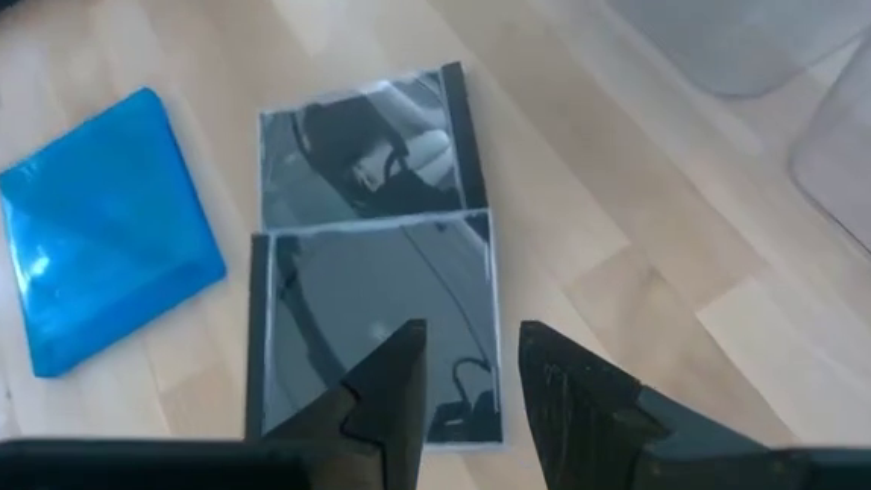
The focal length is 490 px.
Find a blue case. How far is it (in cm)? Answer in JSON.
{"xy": [108, 229], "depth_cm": 33.0}
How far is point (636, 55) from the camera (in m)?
0.305
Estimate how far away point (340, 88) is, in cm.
34.2
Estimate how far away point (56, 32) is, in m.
0.424
